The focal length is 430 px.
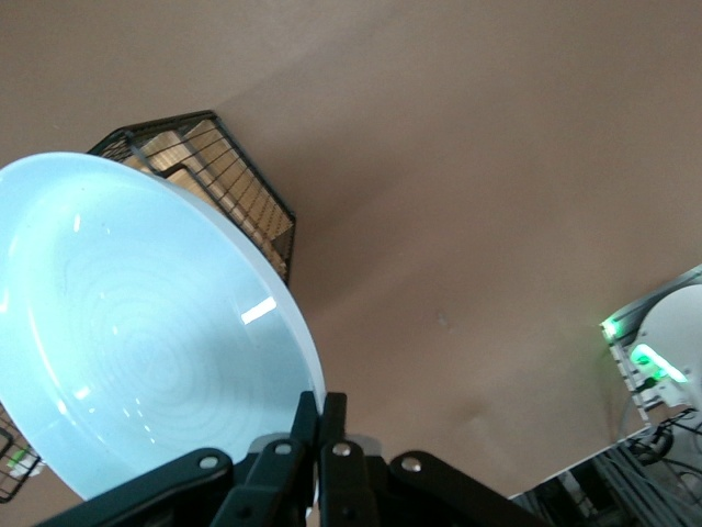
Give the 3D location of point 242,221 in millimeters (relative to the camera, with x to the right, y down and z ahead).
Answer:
(-101, -40, 386)

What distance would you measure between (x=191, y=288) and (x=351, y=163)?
0.376m

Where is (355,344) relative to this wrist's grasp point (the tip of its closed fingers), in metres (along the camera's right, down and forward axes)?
(0.014, 0.055, 0.453)

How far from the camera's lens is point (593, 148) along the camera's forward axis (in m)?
0.533

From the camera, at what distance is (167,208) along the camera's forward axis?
0.499 ft

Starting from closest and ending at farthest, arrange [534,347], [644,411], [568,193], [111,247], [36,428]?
1. [111,247]
2. [36,428]
3. [568,193]
4. [534,347]
5. [644,411]

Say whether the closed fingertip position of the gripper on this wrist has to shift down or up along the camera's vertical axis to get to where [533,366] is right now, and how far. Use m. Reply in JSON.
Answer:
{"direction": "down", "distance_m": 0.099}

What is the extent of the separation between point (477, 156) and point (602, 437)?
569 mm

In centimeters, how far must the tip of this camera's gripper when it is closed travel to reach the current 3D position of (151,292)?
8.7

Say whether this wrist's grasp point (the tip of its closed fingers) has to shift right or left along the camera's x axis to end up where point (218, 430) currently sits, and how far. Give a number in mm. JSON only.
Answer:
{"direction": "left", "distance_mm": 50}

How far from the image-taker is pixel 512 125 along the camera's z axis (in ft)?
1.682

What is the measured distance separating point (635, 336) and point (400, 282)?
384 mm

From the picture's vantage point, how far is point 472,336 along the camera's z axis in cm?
63.0

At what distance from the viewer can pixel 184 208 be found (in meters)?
0.149

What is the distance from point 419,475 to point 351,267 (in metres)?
0.467

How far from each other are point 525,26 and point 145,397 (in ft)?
1.696

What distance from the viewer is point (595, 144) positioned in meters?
0.531

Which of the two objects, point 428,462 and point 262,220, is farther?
point 262,220

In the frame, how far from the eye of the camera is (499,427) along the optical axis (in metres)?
0.711

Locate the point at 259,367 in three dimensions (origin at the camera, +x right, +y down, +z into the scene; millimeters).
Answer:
(-38, 41, 172)

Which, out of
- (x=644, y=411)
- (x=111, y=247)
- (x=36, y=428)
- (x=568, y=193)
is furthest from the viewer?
(x=644, y=411)

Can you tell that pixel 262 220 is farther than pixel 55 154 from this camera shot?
Yes

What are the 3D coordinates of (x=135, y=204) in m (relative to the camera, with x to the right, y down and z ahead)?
(-0.080, -0.022, 0.155)

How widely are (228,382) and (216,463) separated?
7.4 cm

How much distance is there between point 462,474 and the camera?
0.349 ft

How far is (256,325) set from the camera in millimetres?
165

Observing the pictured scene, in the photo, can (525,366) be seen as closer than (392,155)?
No
